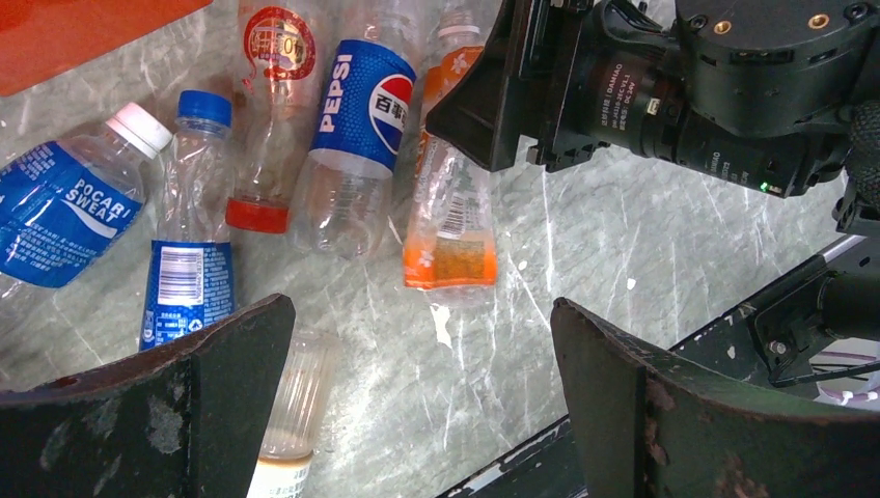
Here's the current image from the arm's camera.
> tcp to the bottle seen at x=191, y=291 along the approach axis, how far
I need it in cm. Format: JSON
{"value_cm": 6.1}
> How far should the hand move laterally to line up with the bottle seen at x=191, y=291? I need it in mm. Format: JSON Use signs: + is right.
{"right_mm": -136}
